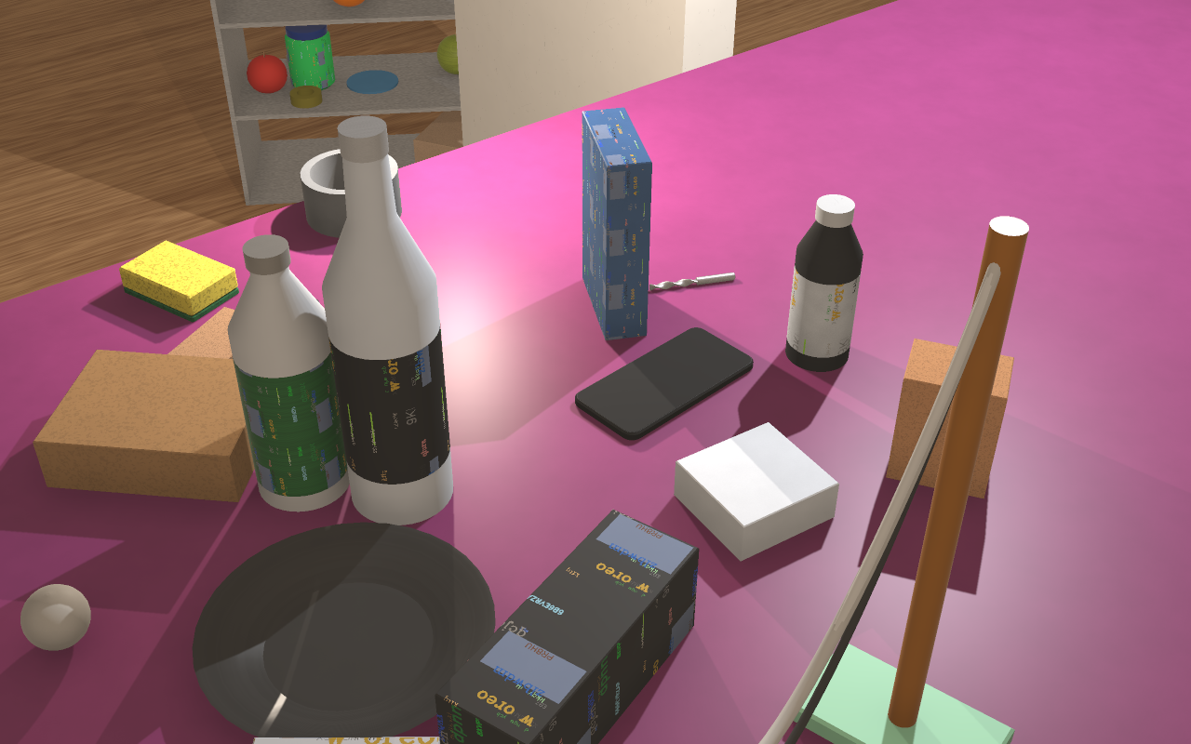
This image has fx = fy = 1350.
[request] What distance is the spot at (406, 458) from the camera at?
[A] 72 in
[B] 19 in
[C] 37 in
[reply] [C] 37 in
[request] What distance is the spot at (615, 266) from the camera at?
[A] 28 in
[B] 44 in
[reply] [B] 44 in
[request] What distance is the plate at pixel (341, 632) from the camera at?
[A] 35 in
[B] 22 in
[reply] [A] 35 in
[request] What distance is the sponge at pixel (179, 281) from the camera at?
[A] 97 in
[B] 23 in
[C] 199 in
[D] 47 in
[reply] [D] 47 in
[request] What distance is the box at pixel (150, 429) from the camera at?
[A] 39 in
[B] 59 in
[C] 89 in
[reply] [A] 39 in
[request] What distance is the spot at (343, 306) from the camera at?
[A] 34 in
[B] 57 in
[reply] [A] 34 in
